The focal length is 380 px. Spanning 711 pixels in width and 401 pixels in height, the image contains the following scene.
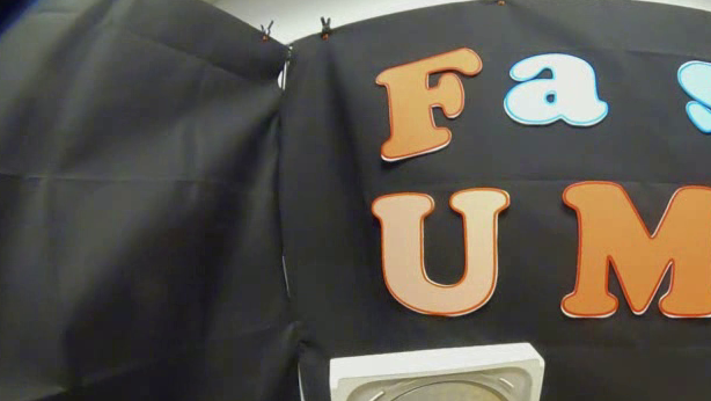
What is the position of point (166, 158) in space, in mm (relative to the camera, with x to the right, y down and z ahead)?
(-421, -125, 739)

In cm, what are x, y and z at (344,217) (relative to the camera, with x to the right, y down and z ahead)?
(-2.8, 4.7, 93.2)

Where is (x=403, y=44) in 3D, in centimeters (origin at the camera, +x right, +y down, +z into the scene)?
(9.6, -49.2, 94.1)

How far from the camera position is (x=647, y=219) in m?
0.56

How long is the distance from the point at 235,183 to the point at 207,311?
34.5 centimetres

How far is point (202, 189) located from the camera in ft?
2.66

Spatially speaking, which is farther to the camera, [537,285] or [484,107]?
[484,107]

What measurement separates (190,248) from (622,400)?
100.2 centimetres

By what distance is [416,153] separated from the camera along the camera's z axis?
84.9 centimetres

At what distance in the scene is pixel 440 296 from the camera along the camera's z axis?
0.77m

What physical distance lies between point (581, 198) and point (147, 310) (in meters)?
0.90

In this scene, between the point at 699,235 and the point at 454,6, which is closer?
the point at 699,235

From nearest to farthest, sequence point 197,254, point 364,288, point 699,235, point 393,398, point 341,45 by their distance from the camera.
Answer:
point 393,398
point 699,235
point 197,254
point 364,288
point 341,45

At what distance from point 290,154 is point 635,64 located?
2.974ft

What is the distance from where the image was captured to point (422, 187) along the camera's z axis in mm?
830

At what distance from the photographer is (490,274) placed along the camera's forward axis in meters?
0.71

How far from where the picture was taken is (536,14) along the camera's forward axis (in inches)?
30.56

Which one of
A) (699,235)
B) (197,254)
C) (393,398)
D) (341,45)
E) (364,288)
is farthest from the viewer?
(341,45)

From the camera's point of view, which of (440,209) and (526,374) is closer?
(526,374)

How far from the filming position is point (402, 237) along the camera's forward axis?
0.84m

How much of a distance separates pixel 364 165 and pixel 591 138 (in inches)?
20.98

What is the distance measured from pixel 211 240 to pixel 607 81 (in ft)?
3.17

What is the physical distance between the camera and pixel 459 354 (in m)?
0.34
